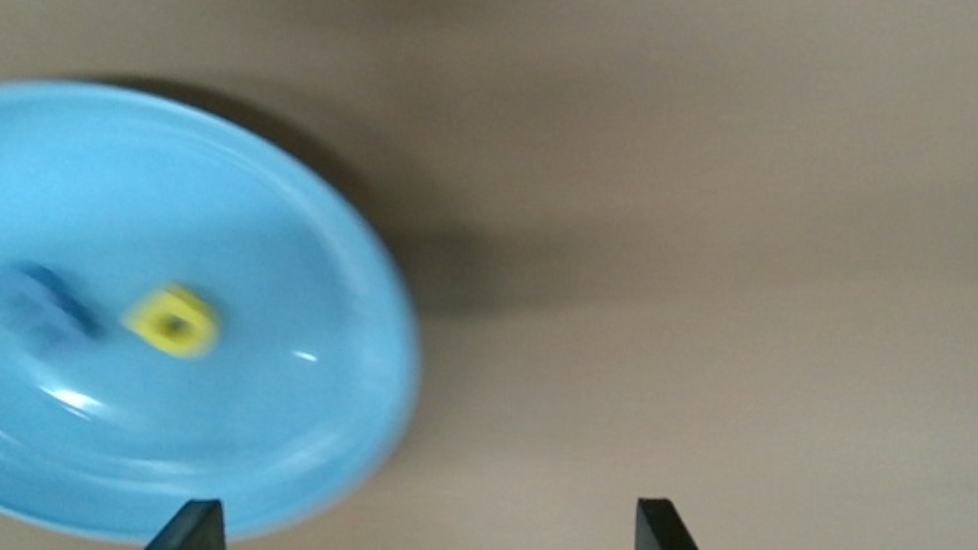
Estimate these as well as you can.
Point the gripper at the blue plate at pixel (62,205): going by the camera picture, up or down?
Up
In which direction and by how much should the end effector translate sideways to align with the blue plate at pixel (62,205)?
5.2 in left
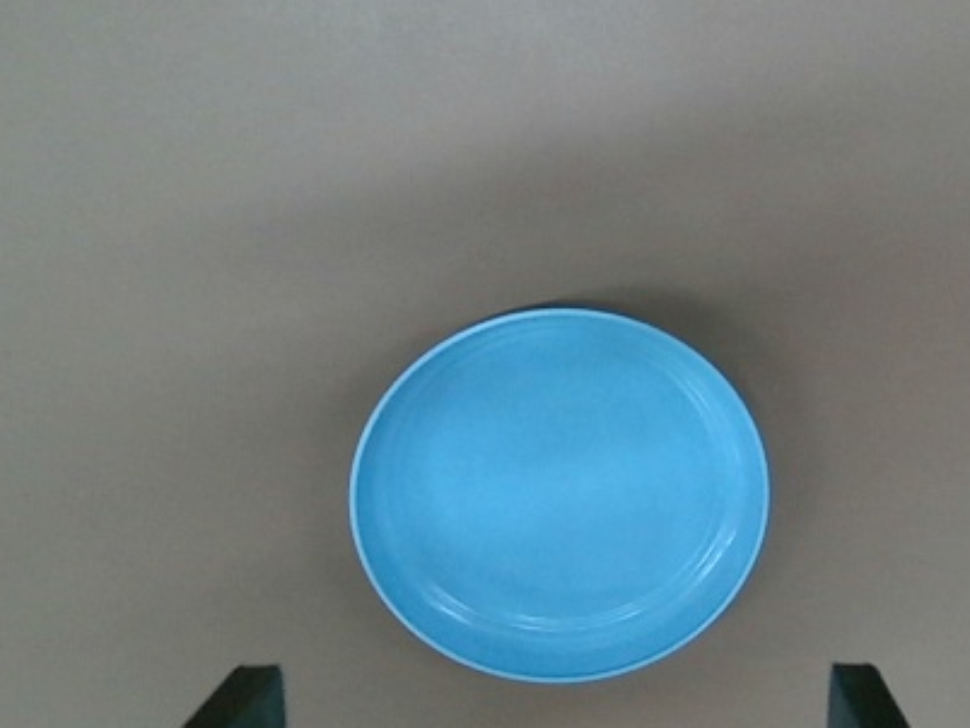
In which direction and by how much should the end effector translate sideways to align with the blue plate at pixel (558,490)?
0.8 in left
